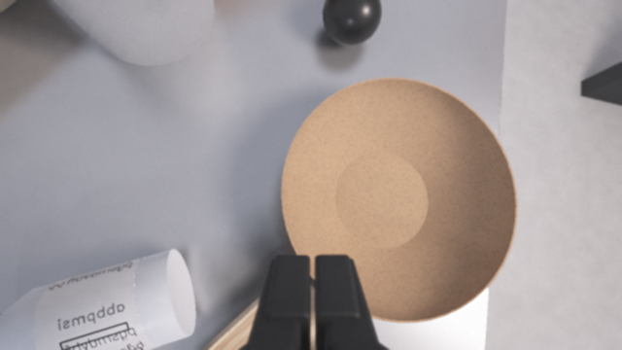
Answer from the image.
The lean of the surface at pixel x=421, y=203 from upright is 90°.
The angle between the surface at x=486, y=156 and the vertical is 32°.
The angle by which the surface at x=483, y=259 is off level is 57°.
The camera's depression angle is 78°.
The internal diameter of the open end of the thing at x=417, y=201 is 13.6 centimetres.
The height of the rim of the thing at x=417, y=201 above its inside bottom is 3.7 centimetres.
